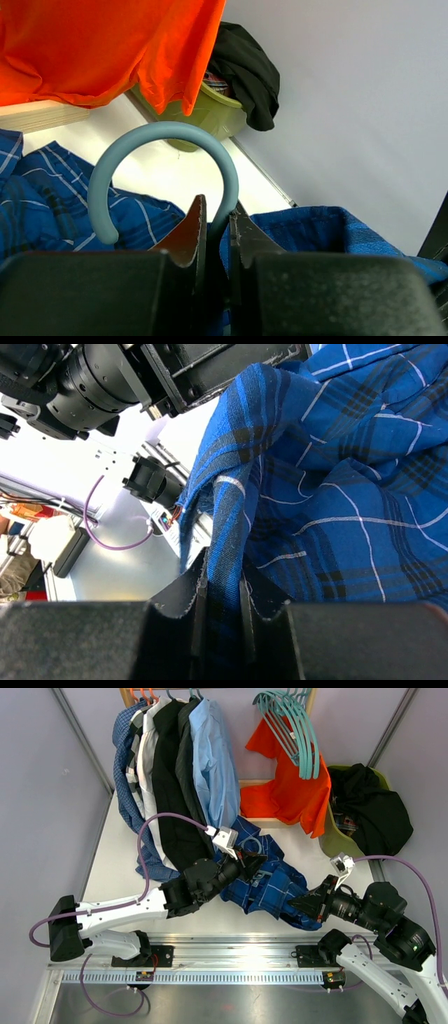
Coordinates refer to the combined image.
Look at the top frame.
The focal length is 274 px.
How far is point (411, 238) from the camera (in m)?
0.594
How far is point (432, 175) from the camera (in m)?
0.531
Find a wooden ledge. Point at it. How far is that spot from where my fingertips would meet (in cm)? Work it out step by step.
Where the fingertips would meet: at (221, 205), depth ≈ 14.9 cm
Wooden ledge: at (35, 115), depth ≈ 43.4 cm
Forward = object depth − fingertip depth = 43.4 − 14.9 = 28.5 cm
Right of the fingertips ≈ -30.3 cm
Down from the fingertips ≈ -10.7 cm
Distance = √(forward² + right² + down²) = √(28.5² + (-30.3)² + (-10.7)²) = 43.0 cm
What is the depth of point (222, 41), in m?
0.554
